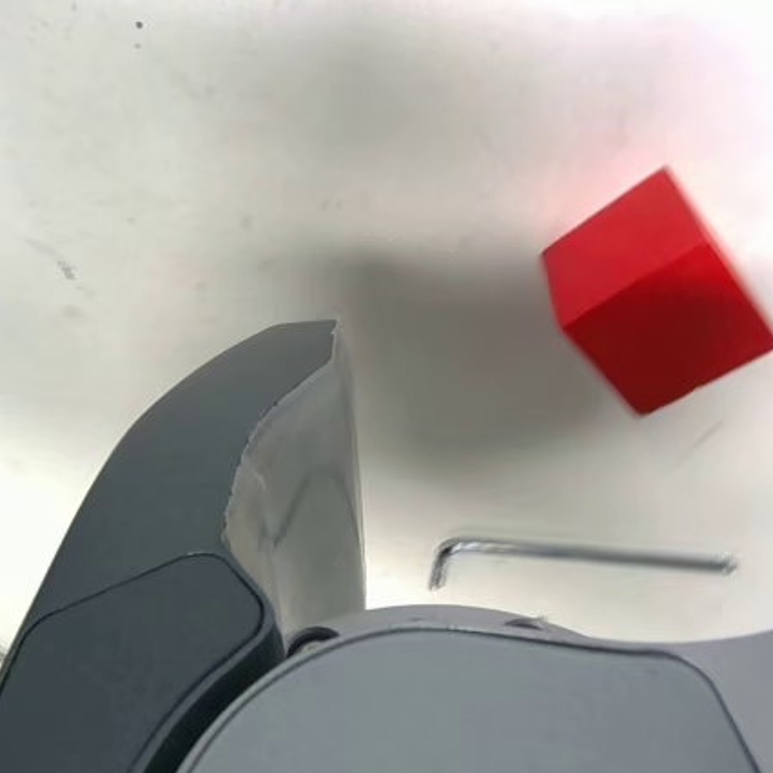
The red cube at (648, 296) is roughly 0.038 meters across.
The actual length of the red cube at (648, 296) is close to 0.054 meters.
